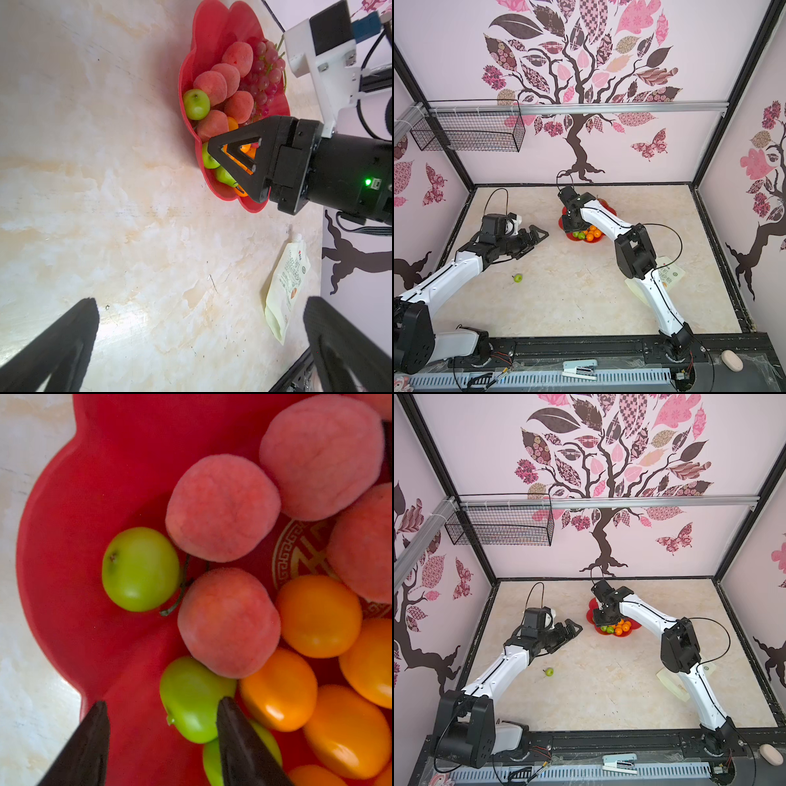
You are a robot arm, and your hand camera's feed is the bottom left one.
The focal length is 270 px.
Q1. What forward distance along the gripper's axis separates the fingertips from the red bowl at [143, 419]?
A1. Approximately 0.051 metres.

